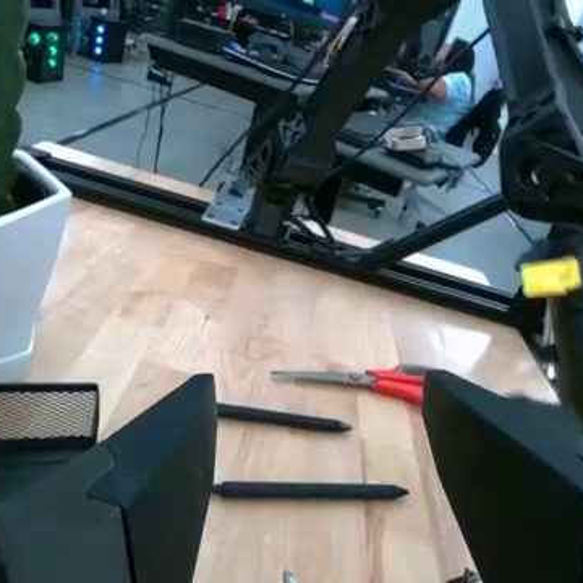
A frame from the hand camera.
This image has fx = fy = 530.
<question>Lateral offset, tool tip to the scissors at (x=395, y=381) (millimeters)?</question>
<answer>Right 108 mm.</answer>
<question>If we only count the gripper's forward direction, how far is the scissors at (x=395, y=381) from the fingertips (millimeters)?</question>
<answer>About 338 mm.</answer>
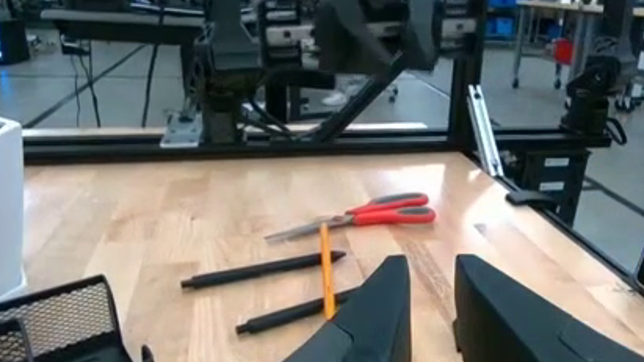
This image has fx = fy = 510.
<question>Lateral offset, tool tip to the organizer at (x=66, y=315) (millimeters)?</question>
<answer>Left 213 mm.</answer>
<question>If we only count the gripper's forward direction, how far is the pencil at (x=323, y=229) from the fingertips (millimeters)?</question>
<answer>About 350 mm.</answer>
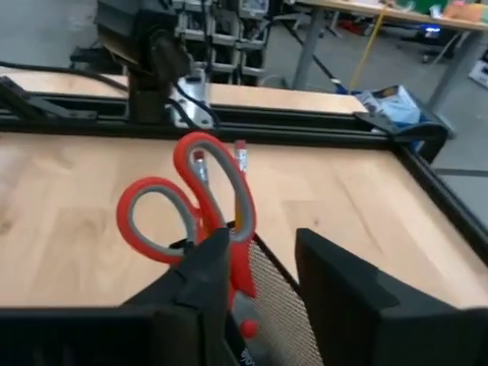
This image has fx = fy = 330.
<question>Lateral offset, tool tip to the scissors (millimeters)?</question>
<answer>Left 25 mm.</answer>
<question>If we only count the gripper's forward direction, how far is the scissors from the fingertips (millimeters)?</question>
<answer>About 64 mm.</answer>
